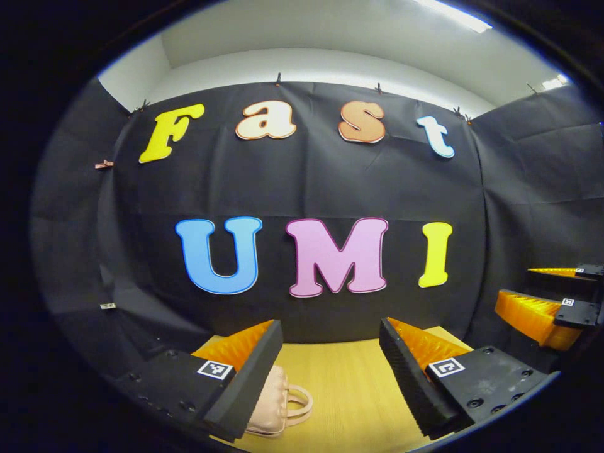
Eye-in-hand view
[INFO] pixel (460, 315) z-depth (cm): 70
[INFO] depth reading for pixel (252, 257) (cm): 69
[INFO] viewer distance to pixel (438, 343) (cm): 8
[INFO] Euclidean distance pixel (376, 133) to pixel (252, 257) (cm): 74
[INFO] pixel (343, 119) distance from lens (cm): 73
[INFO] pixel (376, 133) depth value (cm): 73
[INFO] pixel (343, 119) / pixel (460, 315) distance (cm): 121
